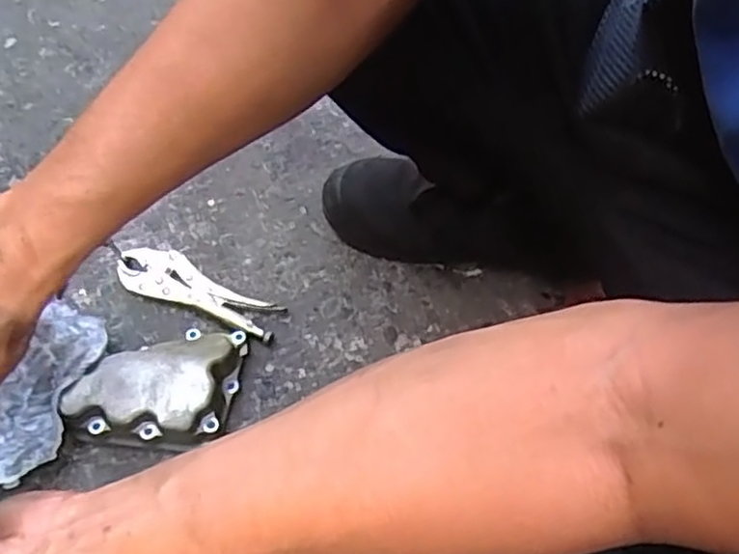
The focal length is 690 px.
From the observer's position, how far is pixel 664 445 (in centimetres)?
22.5

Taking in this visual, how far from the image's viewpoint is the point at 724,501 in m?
0.203

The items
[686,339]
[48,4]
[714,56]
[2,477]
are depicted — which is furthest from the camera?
[48,4]

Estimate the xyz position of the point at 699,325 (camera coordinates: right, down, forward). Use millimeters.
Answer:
(114, 17, 241)

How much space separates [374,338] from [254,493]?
0.369 meters

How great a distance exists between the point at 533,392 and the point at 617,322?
4.3 centimetres

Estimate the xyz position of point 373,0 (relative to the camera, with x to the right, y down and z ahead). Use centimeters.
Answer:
(0.2, -14.1, 35.4)

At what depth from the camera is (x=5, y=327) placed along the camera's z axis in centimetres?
34.7

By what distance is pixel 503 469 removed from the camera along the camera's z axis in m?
0.256

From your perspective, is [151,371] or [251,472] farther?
[151,371]

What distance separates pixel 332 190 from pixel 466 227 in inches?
5.40

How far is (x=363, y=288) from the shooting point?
0.691 meters

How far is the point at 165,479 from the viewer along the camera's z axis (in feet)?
1.059

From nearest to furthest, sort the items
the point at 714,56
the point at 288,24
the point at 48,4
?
the point at 714,56 → the point at 288,24 → the point at 48,4

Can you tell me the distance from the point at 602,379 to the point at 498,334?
5.0 cm

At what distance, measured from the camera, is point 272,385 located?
63.6 centimetres

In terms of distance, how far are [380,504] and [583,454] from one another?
80 mm

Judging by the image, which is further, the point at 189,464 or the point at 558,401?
the point at 189,464

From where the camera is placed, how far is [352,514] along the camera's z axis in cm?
27.6

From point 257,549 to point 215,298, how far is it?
1.288ft

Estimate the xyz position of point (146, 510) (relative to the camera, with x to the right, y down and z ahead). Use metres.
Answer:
(-0.102, 0.106, 0.317)

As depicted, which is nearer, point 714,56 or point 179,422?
point 714,56

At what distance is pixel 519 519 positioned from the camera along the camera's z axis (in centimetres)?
25.3
